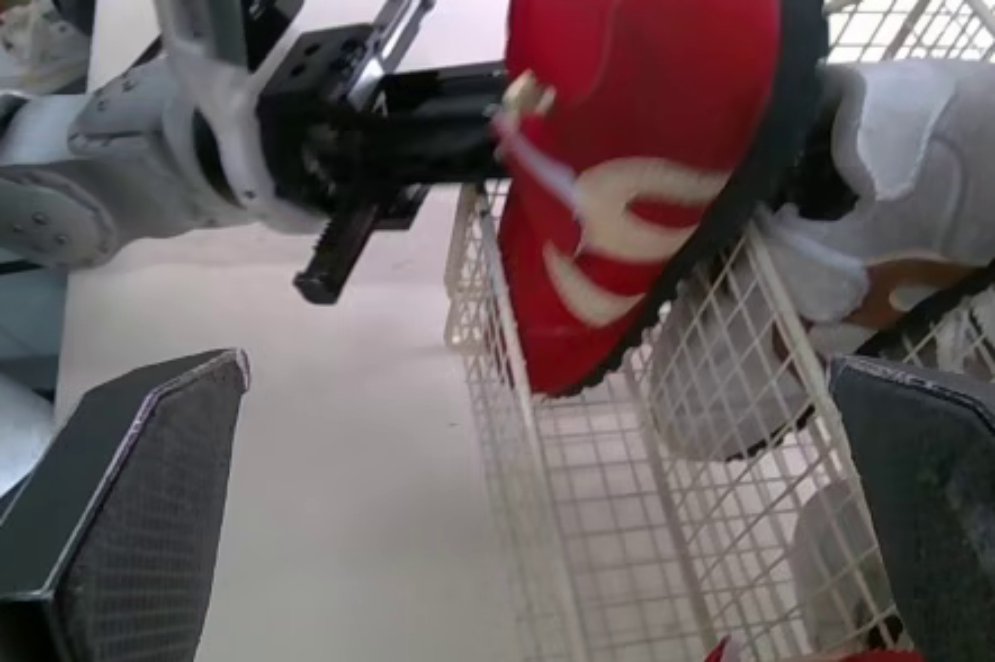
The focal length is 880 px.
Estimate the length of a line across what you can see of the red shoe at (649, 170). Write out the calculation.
Actual size ≈ 6.7 cm
Edges: (504, 157), (779, 182)
Apparent size = √((779 - 504)² + (182 - 157)²) = 276 px
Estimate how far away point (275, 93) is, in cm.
26.0
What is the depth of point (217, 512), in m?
0.095
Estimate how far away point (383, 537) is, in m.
0.325
